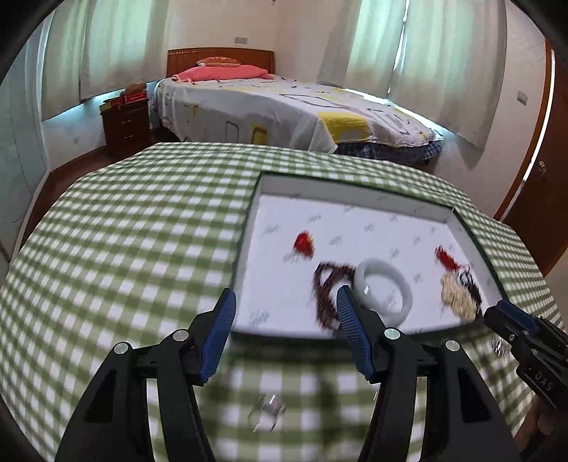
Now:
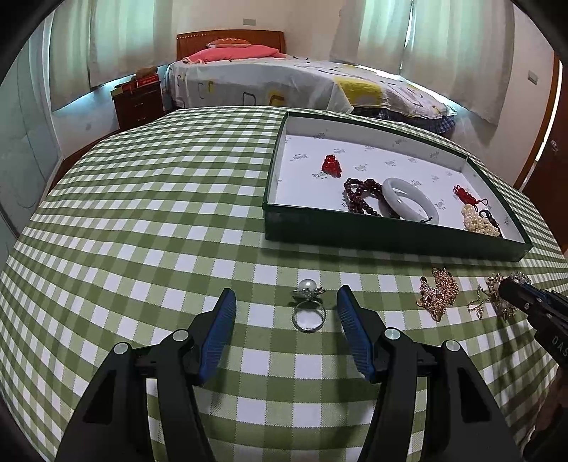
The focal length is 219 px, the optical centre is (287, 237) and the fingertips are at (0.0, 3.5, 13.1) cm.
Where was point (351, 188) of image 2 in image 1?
[321, 278]
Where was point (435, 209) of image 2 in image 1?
[410, 289]
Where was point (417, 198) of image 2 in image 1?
[392, 276]
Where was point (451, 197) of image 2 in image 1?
[431, 264]
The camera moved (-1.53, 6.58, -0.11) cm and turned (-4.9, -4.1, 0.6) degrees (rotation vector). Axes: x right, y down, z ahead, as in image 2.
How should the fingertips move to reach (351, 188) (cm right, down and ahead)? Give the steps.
Match in image 1: (321, 278)
Lens distortion: small
With the camera's turn undone = (321, 278) rotated by (4.9, 4.1, -0.6) degrees = (337, 259)
Shift in y = 259 - 188 = 71 px
Pixels from centre = 259 - 237 = 22 px
Depth = (focal length * move down - pixels from centre * move ahead) / shift = (219 * 6.58 - 22 * (-0.11)) / 71 = (1441.02 - (-2.42)) / 71 = 1443.44 / 71 = 20.3 cm
Right of the camera ~ 6.2 cm
Down from the camera ~ -4.8 cm
From the fingertips = (right, down, depth) - fingertips = (6.2, -4.8, 20.3) - (0.0, 3.5, 13.1) = (6.2, -8.3, 7.2) cm
Between the fingers? no
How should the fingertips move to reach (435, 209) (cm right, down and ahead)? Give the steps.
Match in image 1: (410, 289)
Lens distortion: too large to triangulate
Depth by eye ~ 18.8 cm
Right of the camera ~ 15.4 cm
Down from the camera ~ -3.0 cm
From the fingertips = (right, down, depth) - fingertips = (15.4, -3.0, 18.8) - (0.0, 3.5, 13.1) = (15.4, -6.5, 5.7) cm
Between the fingers? no
